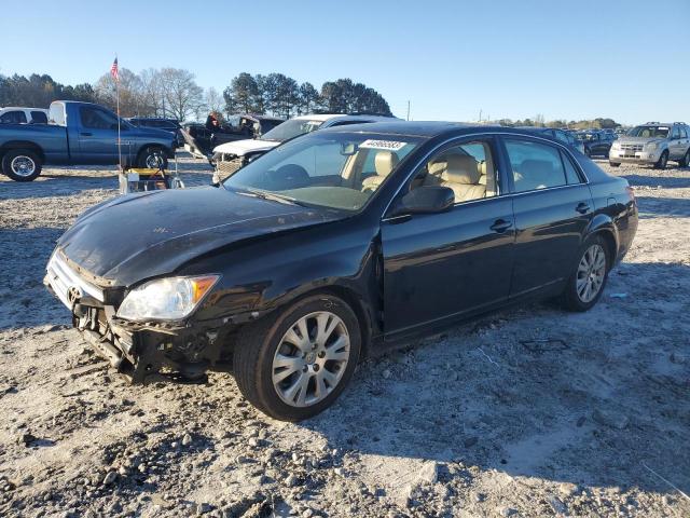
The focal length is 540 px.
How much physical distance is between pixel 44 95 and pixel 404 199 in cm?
7012

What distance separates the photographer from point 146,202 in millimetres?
3729

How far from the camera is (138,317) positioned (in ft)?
8.56

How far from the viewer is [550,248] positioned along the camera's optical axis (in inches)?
175

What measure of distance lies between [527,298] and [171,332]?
2.96m

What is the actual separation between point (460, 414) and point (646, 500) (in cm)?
103

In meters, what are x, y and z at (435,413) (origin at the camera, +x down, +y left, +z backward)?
(0.94, -0.55, -3.27)

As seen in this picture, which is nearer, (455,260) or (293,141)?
(455,260)

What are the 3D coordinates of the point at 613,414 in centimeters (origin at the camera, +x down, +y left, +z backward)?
(97, -167, -334)

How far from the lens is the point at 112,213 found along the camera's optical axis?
139 inches

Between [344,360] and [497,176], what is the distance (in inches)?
76.2

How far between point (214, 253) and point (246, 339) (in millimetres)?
482

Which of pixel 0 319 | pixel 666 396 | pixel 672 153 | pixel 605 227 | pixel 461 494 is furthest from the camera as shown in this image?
pixel 672 153

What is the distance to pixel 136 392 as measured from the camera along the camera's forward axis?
332 cm

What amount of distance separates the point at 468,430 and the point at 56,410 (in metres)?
2.36

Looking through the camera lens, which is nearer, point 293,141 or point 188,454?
point 188,454

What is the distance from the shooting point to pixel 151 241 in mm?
2928

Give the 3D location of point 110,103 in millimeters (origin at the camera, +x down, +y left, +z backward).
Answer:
(-17302, 26043, -59875)

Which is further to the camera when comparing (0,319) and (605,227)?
(605,227)

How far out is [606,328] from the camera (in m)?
4.76

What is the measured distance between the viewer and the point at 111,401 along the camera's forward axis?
126 inches

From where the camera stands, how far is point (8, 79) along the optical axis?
6444 centimetres

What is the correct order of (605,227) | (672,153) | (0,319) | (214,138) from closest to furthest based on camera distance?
(0,319) → (605,227) → (214,138) → (672,153)
